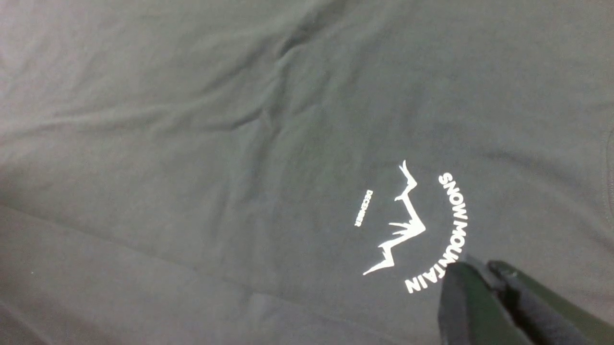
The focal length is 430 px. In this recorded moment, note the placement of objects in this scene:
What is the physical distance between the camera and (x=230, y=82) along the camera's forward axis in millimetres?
351

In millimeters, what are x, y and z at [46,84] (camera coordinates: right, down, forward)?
(-220, -79, 372)

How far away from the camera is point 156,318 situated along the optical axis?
30.9 cm

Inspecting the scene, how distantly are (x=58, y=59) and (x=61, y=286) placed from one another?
0.19 metres

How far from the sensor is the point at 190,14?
0.37m

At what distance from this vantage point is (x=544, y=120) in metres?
0.31

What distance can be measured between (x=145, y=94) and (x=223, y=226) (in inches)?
5.20

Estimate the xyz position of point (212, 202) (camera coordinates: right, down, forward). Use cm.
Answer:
(-6.9, 1.9, 32.5)

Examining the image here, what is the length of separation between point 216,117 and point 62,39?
0.16m

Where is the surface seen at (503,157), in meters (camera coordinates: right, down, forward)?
(0.141, -0.014, 0.310)

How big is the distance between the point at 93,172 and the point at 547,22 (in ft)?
1.22

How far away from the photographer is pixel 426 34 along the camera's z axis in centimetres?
34.3

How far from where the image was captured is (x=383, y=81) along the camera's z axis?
33.6cm

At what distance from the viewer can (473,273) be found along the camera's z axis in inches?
4.34

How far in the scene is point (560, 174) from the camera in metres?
0.30

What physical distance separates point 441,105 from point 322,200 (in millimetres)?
114

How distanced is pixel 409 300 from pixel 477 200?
3.31 inches

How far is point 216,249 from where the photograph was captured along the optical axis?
31.6 cm
